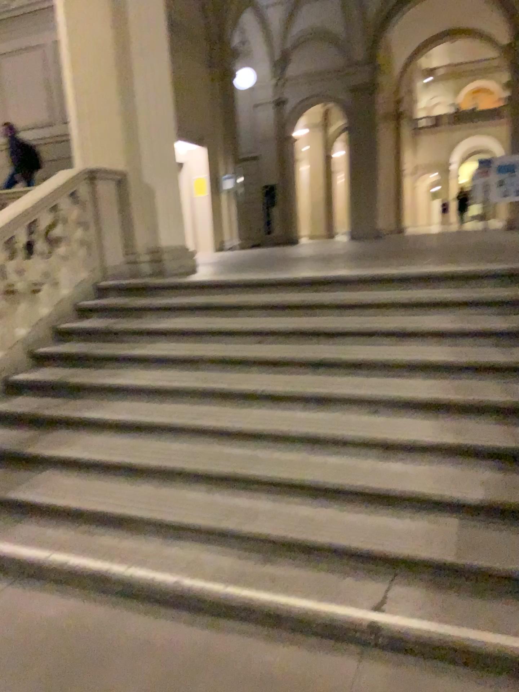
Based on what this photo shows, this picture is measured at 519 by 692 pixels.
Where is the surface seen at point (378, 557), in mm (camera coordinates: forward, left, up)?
(2588, -542, -986)

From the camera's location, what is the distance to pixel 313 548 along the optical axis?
8.98 feet

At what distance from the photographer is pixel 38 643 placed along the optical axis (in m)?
2.44

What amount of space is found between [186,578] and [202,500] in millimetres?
424

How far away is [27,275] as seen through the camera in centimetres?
459

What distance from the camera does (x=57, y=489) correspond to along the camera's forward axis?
128 inches

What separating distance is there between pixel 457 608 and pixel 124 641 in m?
1.38

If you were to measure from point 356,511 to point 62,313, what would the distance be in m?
3.25

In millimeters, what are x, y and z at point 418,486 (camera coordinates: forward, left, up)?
(2770, -776, -716)

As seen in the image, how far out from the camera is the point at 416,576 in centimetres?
248

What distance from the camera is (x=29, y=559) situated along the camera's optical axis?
2.94 m

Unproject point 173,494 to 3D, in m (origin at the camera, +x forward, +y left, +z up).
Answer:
(3.03, 0.45, -0.83)

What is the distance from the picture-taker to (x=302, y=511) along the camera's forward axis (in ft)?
9.13

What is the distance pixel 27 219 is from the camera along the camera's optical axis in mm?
4551

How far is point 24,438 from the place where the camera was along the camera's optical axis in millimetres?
3588

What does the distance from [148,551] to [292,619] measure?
32.1 inches

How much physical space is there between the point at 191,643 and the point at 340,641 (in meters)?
0.62
